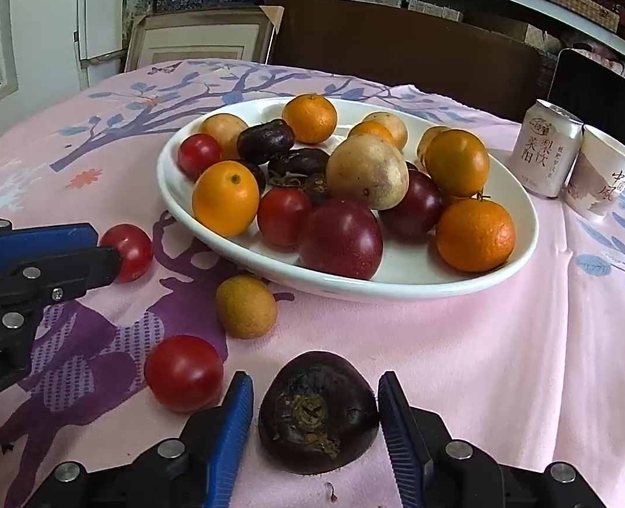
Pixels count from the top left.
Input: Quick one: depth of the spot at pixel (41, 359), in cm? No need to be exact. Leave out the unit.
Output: 13
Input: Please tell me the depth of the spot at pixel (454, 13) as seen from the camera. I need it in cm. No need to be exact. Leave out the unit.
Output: 89
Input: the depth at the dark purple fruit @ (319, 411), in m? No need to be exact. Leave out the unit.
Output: 0.11
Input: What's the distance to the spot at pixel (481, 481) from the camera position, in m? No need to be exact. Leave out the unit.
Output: 0.06
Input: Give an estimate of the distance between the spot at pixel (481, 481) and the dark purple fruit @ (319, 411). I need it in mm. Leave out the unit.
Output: 58
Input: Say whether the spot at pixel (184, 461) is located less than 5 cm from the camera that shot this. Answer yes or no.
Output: No
